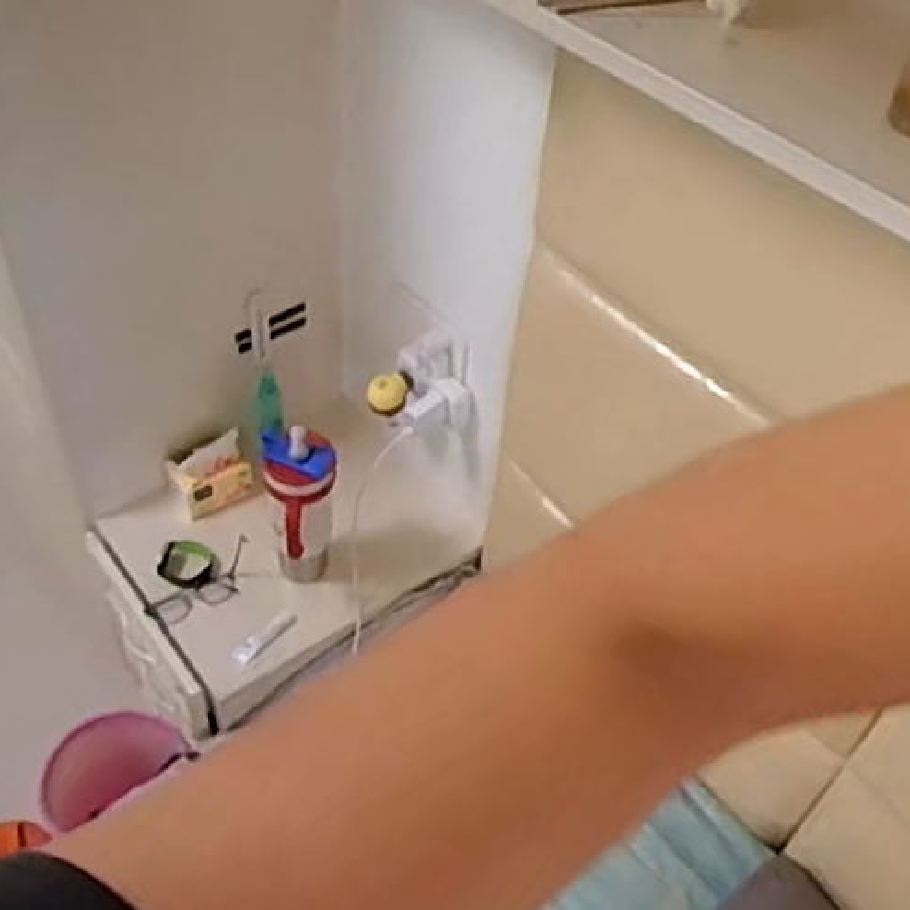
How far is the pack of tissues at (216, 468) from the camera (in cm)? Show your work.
Edges: (180, 498), (251, 463)
Physical span ~ 12.6 cm
Span in the image = sqrt((251 - 180)**2 + (498 - 463)**2) = 79 px
Focal length ~ 1050 px
Depth = focal length * physical span / span in the image = 1050 * 12.6 / 79 = 167.5 cm
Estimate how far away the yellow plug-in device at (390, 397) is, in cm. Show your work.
Edges: (390, 371), (390, 418)
Physical span ~ 7.1 cm
Span in the image = 418 - 371 = 47 px
Depth = focal length * physical span / span in the image = 1050 * 7.1 / 47 = 158.6 cm
